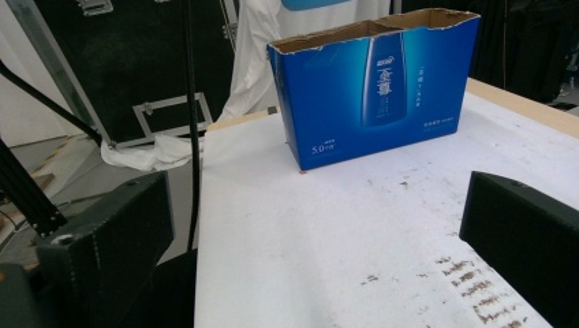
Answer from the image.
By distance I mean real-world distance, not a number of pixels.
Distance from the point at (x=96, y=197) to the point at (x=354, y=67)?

approx. 1.8 meters

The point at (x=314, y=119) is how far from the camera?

approx. 0.4 meters

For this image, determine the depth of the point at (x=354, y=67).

approx. 0.4 meters

